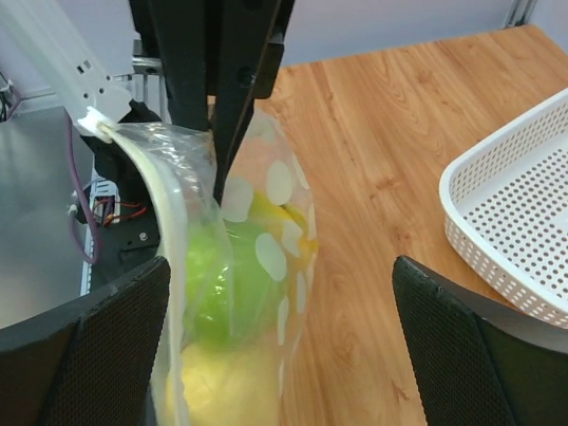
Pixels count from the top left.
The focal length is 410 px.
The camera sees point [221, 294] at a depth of 7.9 in.
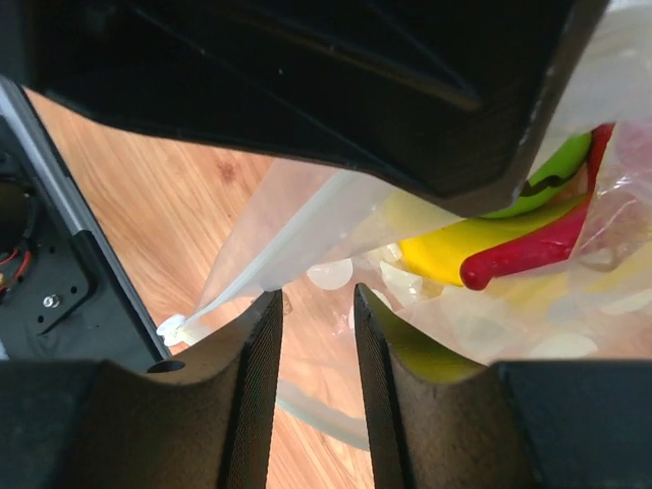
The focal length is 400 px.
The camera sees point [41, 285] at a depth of 12.7 in.
